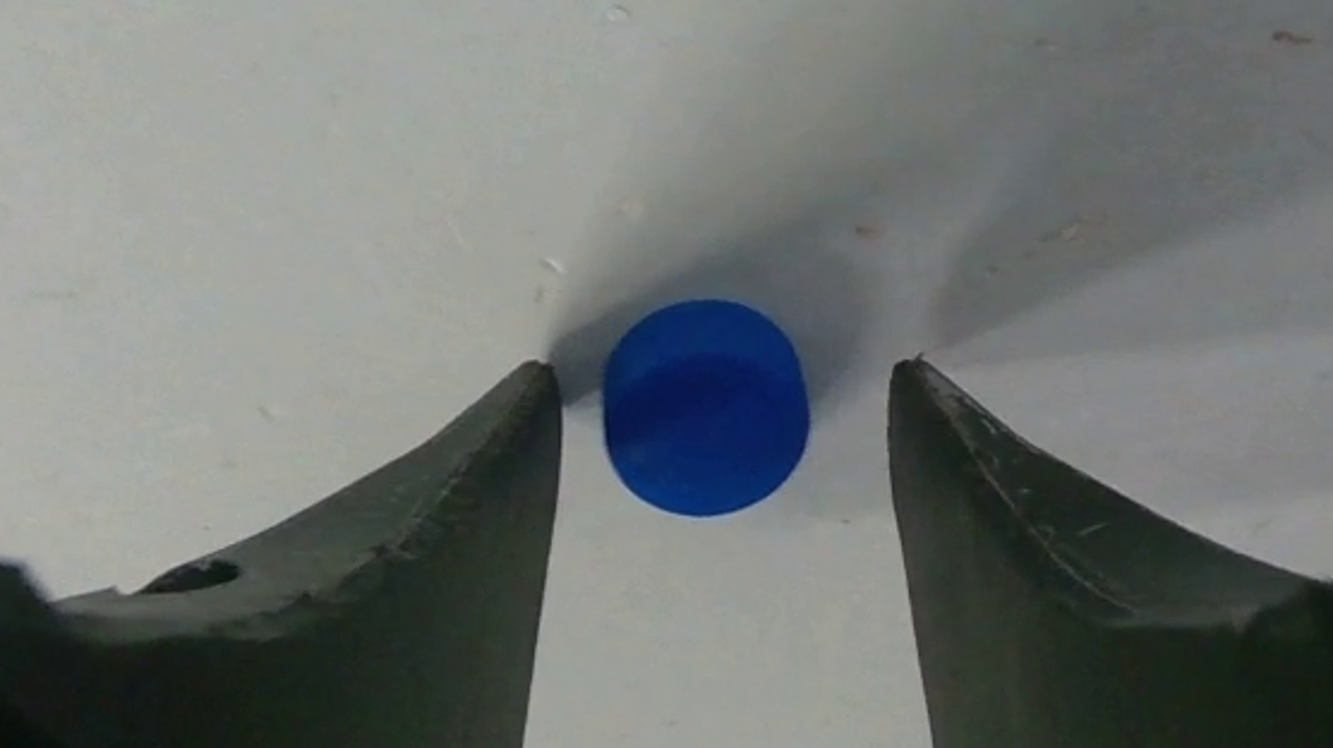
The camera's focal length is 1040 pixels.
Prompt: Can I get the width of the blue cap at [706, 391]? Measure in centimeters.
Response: About 2.8cm

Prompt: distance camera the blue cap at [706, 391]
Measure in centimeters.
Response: About 14.2cm

